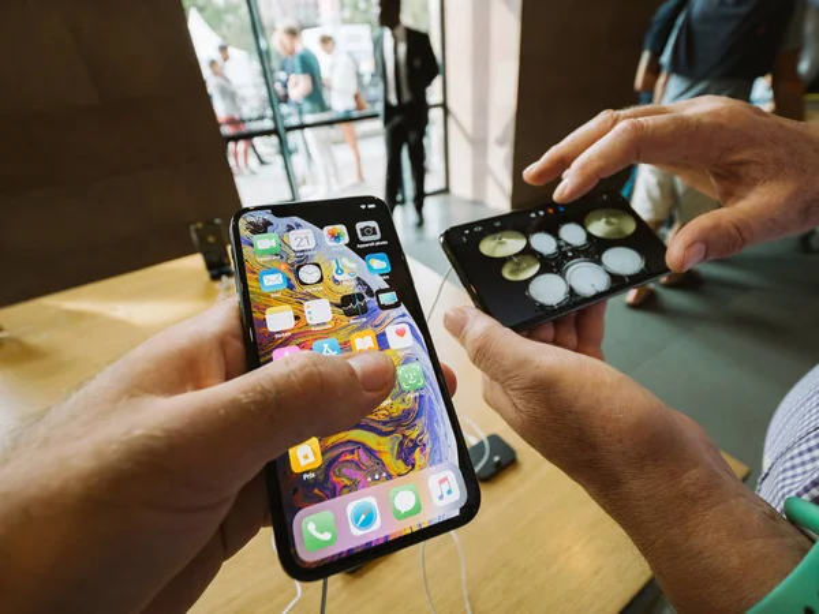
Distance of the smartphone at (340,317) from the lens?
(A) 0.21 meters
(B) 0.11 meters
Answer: A
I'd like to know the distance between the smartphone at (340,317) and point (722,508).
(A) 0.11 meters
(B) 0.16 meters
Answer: B
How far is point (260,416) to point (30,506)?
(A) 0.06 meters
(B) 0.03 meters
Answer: A
